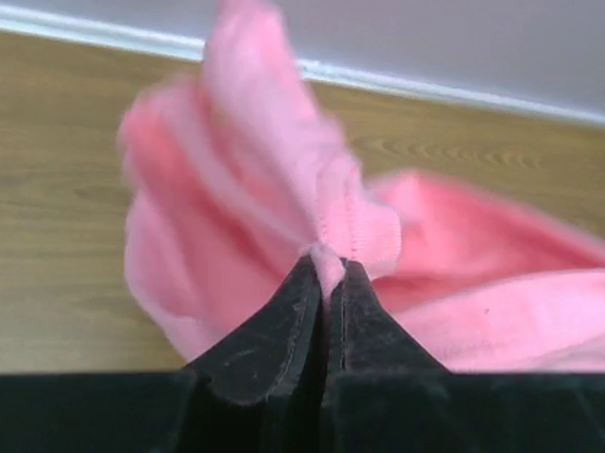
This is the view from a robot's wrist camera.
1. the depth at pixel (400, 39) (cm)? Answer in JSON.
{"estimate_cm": 55.7}
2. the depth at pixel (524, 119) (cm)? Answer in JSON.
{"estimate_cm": 66.2}
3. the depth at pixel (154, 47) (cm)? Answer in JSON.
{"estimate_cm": 54.5}
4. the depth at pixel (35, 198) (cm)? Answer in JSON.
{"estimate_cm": 48.3}
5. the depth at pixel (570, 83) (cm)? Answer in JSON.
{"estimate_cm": 63.4}
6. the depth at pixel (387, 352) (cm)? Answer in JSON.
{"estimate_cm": 8.4}
